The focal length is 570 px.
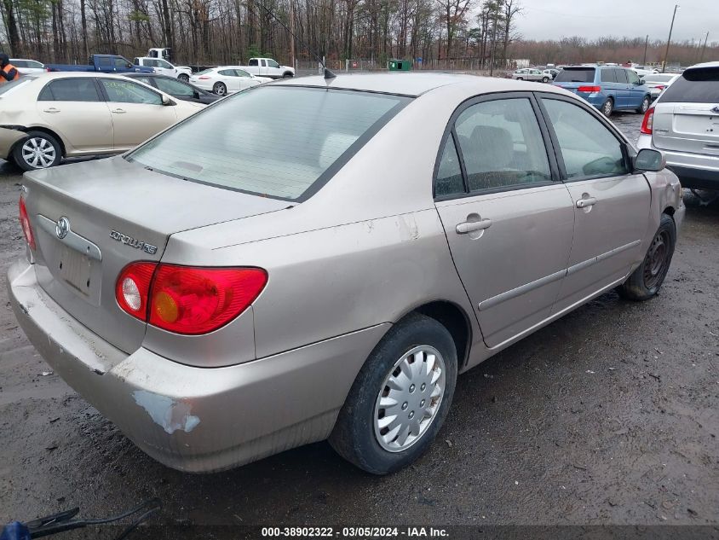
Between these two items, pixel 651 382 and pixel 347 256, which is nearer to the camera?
pixel 347 256

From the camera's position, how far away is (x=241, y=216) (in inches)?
74.8

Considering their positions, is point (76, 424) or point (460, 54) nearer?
point (76, 424)

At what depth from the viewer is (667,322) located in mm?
4131

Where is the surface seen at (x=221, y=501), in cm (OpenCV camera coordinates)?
(-55, 93, 228)

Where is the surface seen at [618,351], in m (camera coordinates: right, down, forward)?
(1.67, 0.53, 3.66)

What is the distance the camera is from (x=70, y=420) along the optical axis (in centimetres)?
277

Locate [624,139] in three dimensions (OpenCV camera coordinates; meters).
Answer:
(1.75, -0.86, 3.75)

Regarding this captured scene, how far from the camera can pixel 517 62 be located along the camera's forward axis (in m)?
65.8

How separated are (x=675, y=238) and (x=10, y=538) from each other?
183 inches

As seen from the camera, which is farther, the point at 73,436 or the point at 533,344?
the point at 533,344

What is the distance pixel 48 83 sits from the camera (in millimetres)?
8426

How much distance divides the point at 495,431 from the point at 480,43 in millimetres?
66801

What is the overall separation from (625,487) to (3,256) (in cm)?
510

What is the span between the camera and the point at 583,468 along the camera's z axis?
254 cm

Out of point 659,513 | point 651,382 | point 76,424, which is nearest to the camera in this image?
point 659,513

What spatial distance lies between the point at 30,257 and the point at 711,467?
322 cm

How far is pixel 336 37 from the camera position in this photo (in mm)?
59625

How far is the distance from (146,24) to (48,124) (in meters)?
51.7

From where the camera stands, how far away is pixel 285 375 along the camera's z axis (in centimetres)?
183

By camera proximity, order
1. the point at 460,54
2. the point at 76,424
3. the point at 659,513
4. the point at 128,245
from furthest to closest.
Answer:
1. the point at 460,54
2. the point at 76,424
3. the point at 659,513
4. the point at 128,245

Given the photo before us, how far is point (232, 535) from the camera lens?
6.91ft

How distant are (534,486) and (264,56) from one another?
55110mm
